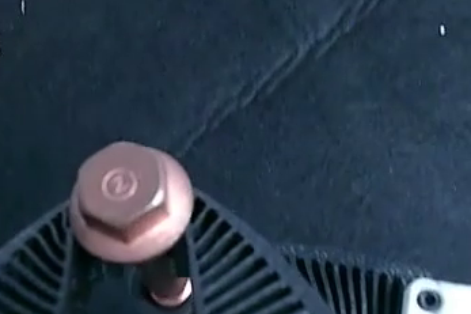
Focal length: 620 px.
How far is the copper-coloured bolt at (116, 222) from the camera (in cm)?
11.3
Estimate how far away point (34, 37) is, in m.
0.316
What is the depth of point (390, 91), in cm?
31.5
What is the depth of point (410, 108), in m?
0.312
